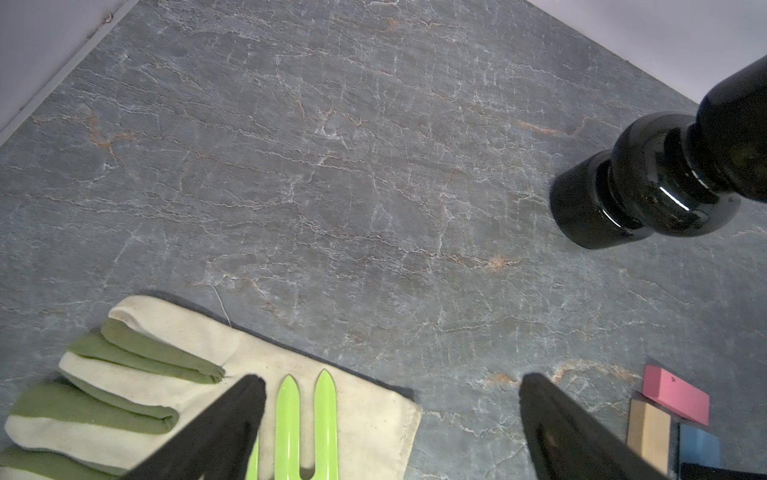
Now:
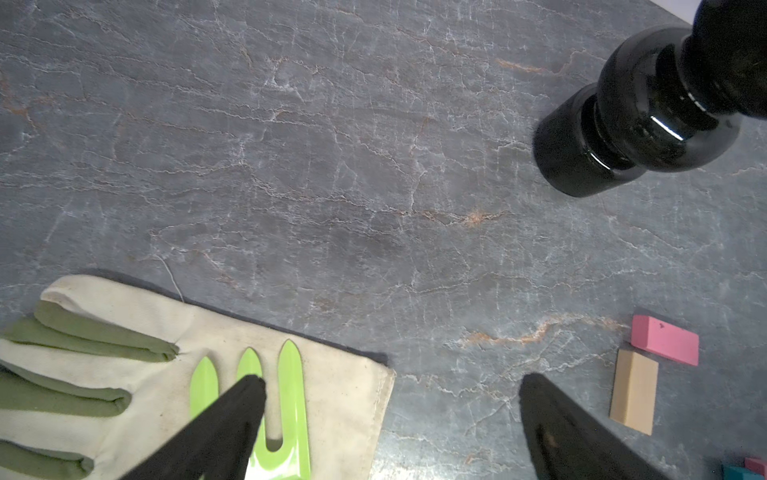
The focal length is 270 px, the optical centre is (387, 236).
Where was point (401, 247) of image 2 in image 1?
[429, 286]
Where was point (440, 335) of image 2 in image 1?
[463, 374]
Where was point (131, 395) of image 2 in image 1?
[178, 414]
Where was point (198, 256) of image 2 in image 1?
[246, 284]
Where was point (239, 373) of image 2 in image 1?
[278, 399]
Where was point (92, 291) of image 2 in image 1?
[153, 312]
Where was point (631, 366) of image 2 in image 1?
[644, 416]
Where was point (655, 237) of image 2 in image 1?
[663, 291]
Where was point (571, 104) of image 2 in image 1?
[586, 166]
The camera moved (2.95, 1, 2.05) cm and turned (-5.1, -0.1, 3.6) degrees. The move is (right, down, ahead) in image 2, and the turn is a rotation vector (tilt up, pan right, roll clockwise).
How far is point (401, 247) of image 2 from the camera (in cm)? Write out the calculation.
Match in image 1: (429, 286)
Lens distortion: small
Corrected for the turn = (429, 286) rotated by (5.1, 0.1, -3.6) degrees = (431, 259)
Parallax in x = 431 − 401 = 30 px
Pixels from centre = 431 − 387 = 44 px
Depth = (focal length × move right − pixels from centre × move ahead) / parallax = (270 × 2.95 − 44 × 2.05) / 30 = (796.5 − 90.2) / 30 = 706.3 / 30 = 23.5 cm
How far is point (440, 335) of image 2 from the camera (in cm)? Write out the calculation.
Match in image 1: (463, 374)
Lens distortion: small, but non-square pixels can throw off triangulation
Depth ≈ 22.5 cm
